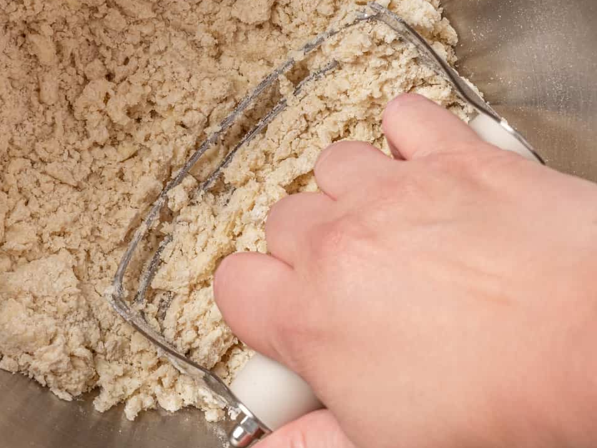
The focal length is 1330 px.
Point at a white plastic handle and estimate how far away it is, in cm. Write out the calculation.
Location: (285, 383)
Opposite edges: (253, 413), (505, 127)
Apparent size = sqrt((505 - 253)^2 + (413 - 127)^2) = 381 px
True size ≈ 10.0 cm
Depth = focal length * true size / apparent size = 1330 * 10.0 / 381 = 34.9 cm
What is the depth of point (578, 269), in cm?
29.4
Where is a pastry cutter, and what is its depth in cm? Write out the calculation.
Location: (150, 240)
Opposite edges: (177, 368), (399, 17)
Apparent size = sqrt((399 - 177)^2 + (368 - 17)^2) = 415 px
True size ≈ 12.6 cm
Depth = focal length * true size / apparent size = 1330 * 12.6 / 415 = 40.4 cm
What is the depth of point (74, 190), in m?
0.41
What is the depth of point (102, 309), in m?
0.40
